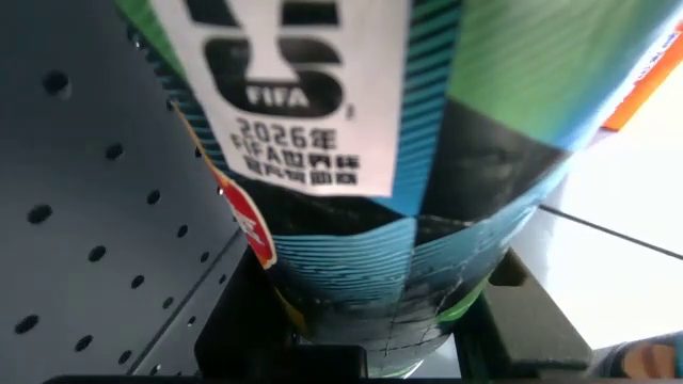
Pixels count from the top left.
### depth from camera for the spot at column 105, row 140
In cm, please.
10.7

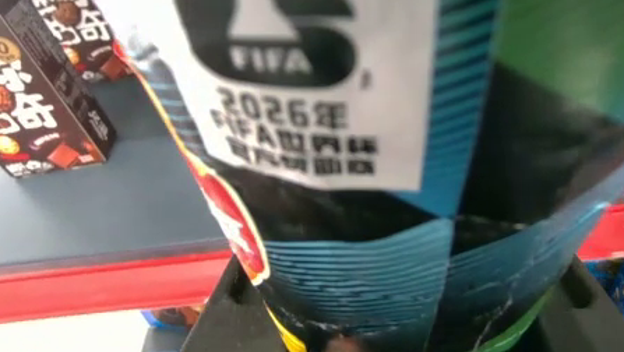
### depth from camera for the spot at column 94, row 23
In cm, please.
46.9

